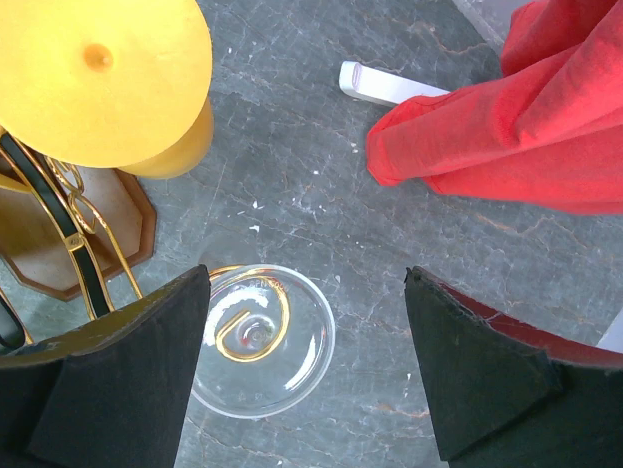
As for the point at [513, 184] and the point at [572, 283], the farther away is the point at [572, 283].
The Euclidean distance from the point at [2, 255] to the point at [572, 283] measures 677 mm.
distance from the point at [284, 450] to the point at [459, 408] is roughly 420 mm
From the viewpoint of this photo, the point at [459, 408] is 97 mm away.
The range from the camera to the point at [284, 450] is 454 mm.
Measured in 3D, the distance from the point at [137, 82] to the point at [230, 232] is 283 mm.
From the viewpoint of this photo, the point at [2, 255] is 351 mm away.
